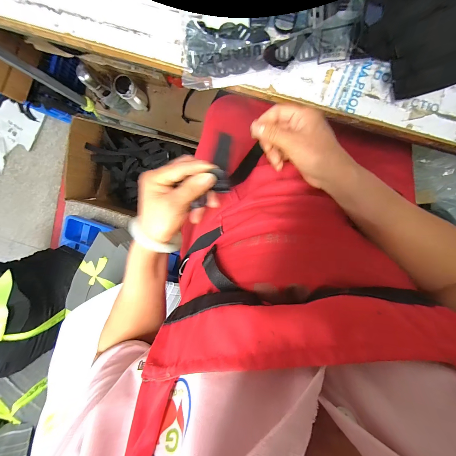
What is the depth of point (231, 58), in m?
0.294
